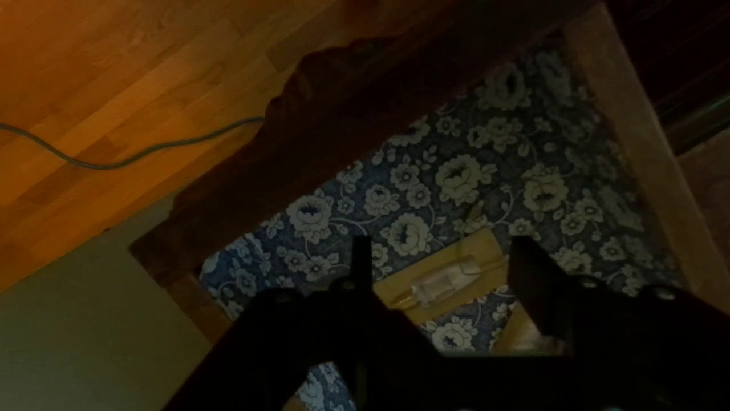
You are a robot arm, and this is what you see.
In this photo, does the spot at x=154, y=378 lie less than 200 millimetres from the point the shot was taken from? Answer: no
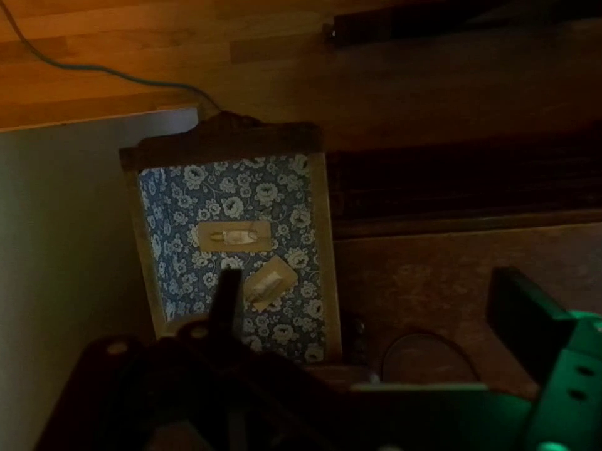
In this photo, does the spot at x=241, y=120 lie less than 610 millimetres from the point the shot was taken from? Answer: yes
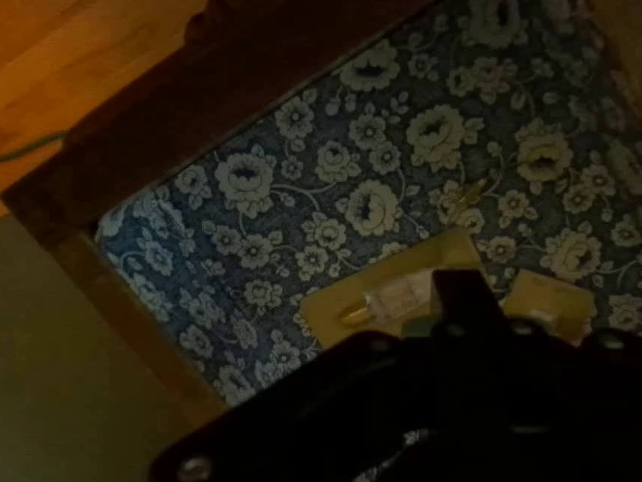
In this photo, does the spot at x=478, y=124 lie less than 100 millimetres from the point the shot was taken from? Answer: no
